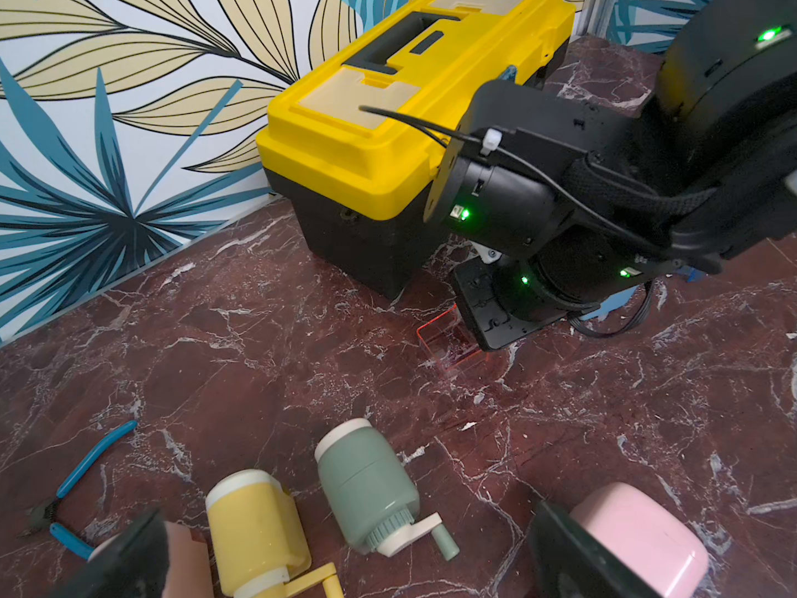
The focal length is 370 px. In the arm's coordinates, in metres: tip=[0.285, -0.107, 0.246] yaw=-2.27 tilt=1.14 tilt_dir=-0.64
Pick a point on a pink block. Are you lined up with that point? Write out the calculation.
Pink block: at (188, 572)
Going straight down, the gripper lands at: (393, 587)
Gap right in the picture: about -0.145 m
Gap up in the picture: about 0.008 m
Picture right, in the arm's axes = (cos(yaw), sin(yaw)) = (cos(-2.27), sin(-2.27)) = (-0.644, -0.765)
Picture up, in the arm's axes = (-sin(yaw), cos(yaw)) = (0.765, -0.644)
Move = gap right * picture right + gap up * picture up = -0.145 * (-0.644, -0.765) + 0.008 * (0.765, -0.644) = (0.099, 0.106) m
New position = tip + move = (0.285, -0.107) + (0.099, 0.106) = (0.384, -0.001) m
Distance to move = sqrt(0.099^2 + 0.106^2) = 0.145 m
Lined up (within 0.02 m)? 0.145 >= 0.02, so no
